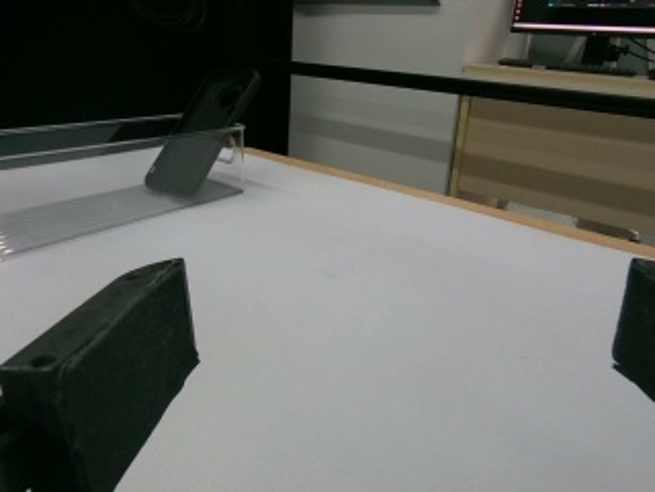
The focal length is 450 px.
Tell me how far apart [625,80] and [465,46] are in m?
0.477

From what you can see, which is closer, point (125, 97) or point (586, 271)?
point (586, 271)

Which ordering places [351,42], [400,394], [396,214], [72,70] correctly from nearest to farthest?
[400,394]
[396,214]
[72,70]
[351,42]

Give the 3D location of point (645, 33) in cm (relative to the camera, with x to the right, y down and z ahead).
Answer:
(107.2, -71.5, 140.3)

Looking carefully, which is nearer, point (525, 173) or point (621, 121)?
point (621, 121)

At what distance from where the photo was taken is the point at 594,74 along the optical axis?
137.2 cm

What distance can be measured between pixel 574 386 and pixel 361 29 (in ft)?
5.212

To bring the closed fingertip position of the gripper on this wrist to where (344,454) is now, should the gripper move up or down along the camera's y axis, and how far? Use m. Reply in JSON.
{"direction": "down", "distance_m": 0.083}

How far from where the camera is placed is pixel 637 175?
122.6cm

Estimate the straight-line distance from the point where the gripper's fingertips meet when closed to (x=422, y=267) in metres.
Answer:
0.250

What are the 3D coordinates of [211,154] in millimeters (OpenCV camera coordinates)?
(-115, -92, 459)

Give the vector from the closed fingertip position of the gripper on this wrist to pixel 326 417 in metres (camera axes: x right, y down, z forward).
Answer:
(-0.018, 0.074, 0.099)

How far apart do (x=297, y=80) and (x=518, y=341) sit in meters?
1.747

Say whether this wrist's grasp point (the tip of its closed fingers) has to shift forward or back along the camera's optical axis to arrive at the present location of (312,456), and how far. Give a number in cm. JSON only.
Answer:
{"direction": "forward", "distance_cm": 7.9}

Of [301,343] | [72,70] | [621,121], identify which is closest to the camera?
[301,343]

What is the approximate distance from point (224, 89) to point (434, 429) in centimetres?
44.6

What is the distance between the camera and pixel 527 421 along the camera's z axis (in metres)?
0.207

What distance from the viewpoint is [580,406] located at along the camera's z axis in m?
0.215

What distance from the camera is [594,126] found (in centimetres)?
125.5

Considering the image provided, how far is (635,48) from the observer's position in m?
1.689

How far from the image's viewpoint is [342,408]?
21.4 centimetres

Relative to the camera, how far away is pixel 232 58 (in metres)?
1.432

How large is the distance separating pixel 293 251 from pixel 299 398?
17.2 centimetres

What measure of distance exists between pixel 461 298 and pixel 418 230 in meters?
0.128

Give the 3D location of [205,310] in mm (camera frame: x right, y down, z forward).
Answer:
(-77, 41, 292)

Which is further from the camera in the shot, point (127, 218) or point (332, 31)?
point (332, 31)

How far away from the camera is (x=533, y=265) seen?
0.361 metres
